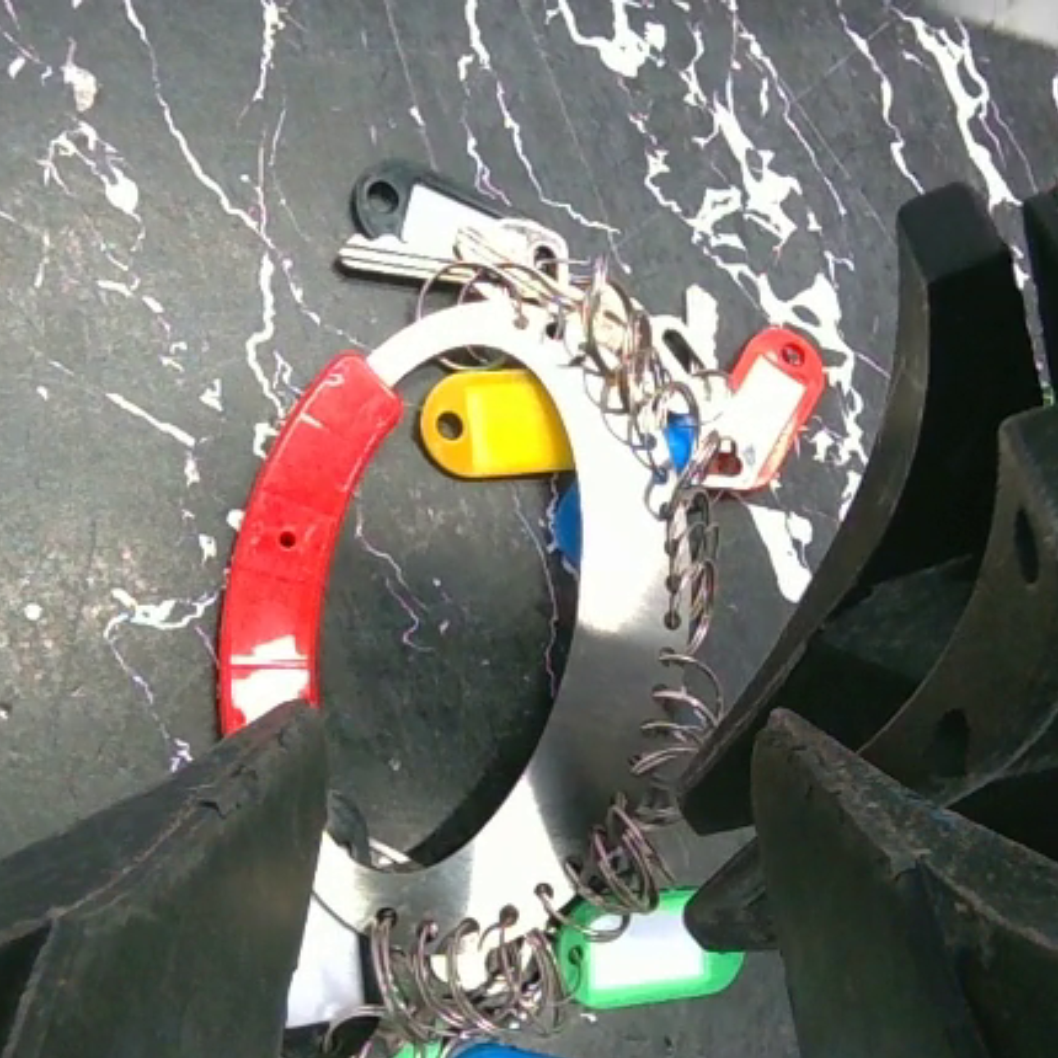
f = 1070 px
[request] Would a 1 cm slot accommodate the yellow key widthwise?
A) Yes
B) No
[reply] B) No
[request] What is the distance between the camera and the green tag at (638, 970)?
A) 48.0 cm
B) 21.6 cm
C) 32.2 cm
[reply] B) 21.6 cm
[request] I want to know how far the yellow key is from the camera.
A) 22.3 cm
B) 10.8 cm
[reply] A) 22.3 cm
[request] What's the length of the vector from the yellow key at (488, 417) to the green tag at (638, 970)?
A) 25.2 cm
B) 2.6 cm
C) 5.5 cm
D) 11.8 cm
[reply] D) 11.8 cm
